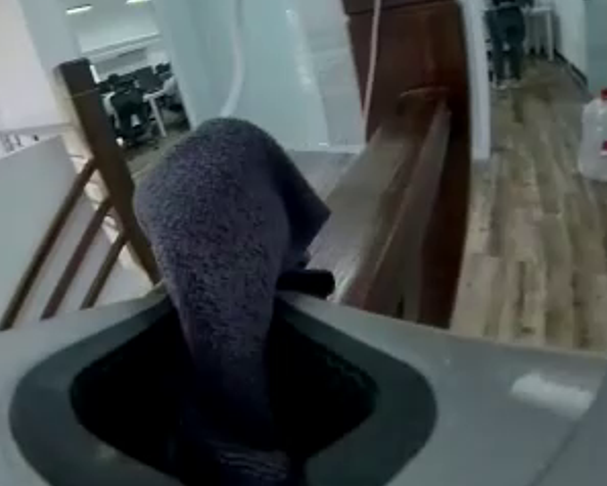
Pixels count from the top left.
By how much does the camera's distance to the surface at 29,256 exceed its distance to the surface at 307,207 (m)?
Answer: Around 1.002 m, I think.
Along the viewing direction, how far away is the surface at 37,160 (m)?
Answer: About 1.032 m from the camera.
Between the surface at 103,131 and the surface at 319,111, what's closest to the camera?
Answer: The surface at 103,131 is nearer.
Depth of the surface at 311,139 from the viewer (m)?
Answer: It's 2.837 m away.
